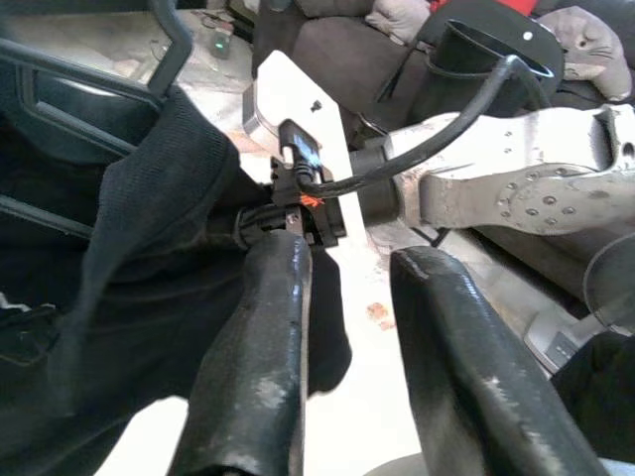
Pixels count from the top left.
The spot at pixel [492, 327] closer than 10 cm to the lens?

yes

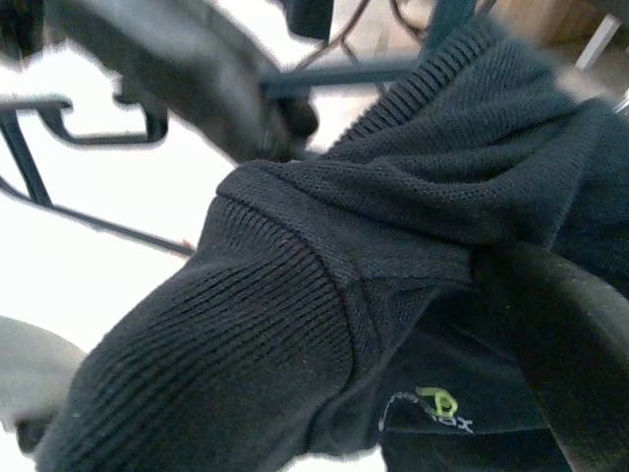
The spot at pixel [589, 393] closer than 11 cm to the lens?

yes

